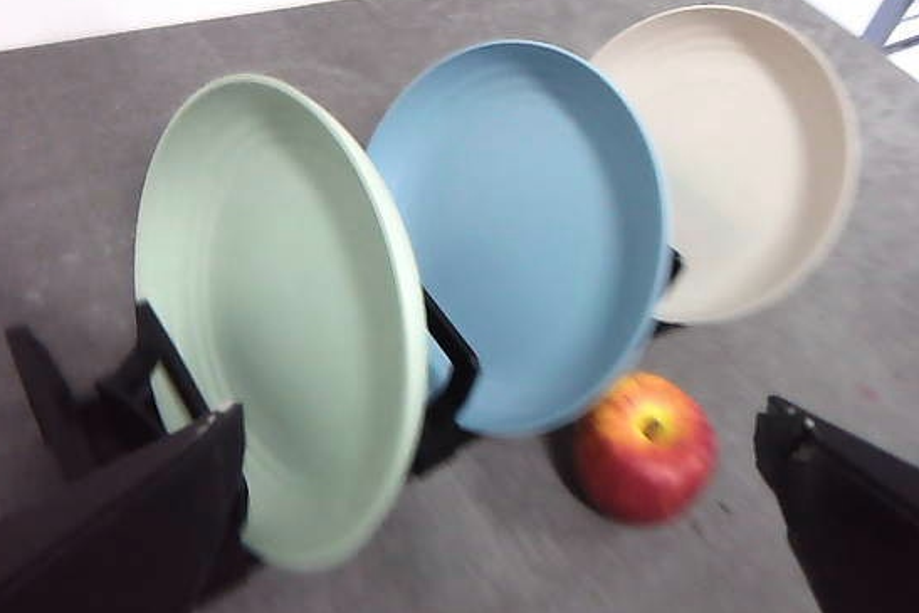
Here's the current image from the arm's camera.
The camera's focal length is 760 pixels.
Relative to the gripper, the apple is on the right.
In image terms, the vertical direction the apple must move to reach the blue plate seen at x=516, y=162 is up.
